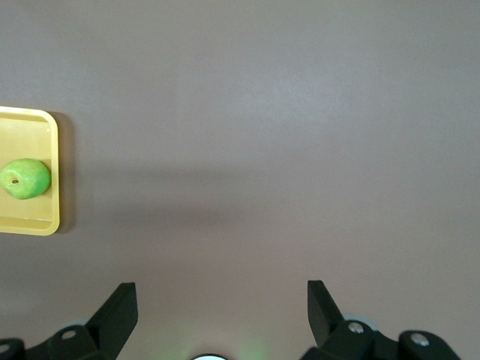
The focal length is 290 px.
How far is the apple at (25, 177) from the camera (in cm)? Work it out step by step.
Real span ≈ 8.0 cm
Edges: (25, 158), (25, 199)
Apparent span = 199 − 158 = 41 px
Depth = focal length × real span ÷ apparent span = 290 × 8.0 ÷ 41 = 56.6 cm
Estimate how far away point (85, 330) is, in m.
0.104
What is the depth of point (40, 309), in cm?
68.4
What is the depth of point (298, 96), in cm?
58.5
